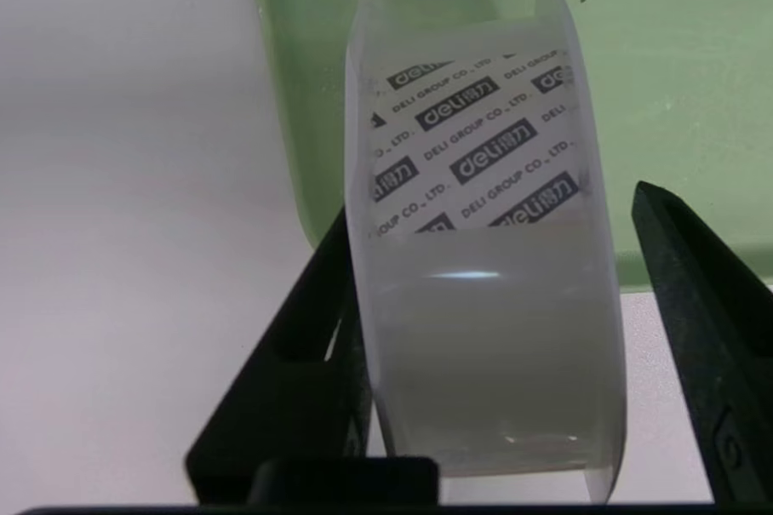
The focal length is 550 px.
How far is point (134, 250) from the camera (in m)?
0.191
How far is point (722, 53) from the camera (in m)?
0.159
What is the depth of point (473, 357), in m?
0.081
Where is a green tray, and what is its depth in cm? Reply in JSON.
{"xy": [762, 43], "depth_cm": 15.7}
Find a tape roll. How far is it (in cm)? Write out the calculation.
Pixel: (482, 248)
Edges: (354, 266), (609, 231)
Span in the image = √((609 − 354)² + (266 − 231)²) = 257 px
Physical span ≈ 3.7 cm
Depth = focal length × physical span / span in the image = 550 × 3.7 / 257 = 7.9 cm
